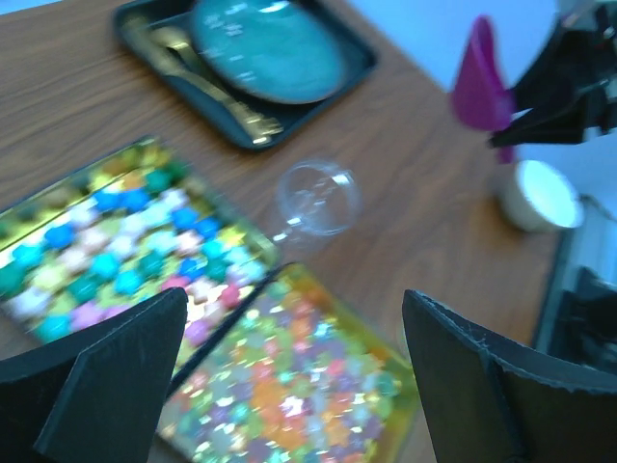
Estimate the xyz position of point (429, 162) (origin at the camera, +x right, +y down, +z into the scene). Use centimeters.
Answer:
(17.5, -11.0, 57.4)

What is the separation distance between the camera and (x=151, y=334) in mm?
114

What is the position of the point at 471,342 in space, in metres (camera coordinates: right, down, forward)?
(0.038, 0.026, 0.090)

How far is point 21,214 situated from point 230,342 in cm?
19.3

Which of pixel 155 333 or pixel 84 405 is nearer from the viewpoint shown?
pixel 84 405

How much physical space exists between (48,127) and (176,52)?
17.7cm

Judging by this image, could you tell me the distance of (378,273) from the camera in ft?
1.437

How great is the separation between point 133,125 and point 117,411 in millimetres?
367

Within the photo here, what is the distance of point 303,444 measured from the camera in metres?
0.313

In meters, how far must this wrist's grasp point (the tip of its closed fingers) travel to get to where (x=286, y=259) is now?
0.249

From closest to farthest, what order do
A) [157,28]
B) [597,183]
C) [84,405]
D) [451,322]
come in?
[84,405] → [451,322] → [157,28] → [597,183]

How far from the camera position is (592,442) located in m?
0.053

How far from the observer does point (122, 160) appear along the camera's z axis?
339 millimetres

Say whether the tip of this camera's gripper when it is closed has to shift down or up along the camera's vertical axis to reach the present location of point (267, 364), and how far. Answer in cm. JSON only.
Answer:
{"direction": "down", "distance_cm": 8.9}

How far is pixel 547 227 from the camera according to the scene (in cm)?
53.8

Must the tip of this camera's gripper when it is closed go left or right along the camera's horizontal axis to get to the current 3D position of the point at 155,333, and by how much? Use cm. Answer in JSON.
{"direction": "left", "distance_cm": 4.2}

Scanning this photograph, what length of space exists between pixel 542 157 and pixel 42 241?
2.642ft

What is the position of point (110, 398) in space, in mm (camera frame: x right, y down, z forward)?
(-50, 40, 91)

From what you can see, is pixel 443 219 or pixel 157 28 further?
pixel 443 219

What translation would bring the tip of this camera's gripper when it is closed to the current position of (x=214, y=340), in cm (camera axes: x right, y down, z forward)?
(-6.8, 5.6, 13.7)

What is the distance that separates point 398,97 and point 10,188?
0.533 m

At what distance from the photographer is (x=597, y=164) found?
685 mm

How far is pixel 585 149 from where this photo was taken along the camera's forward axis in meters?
0.679

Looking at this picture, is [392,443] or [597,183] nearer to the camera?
[392,443]

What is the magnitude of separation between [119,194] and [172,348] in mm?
252

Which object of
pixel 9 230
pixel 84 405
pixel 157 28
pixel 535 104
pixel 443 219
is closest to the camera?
pixel 84 405

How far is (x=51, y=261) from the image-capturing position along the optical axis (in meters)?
0.293
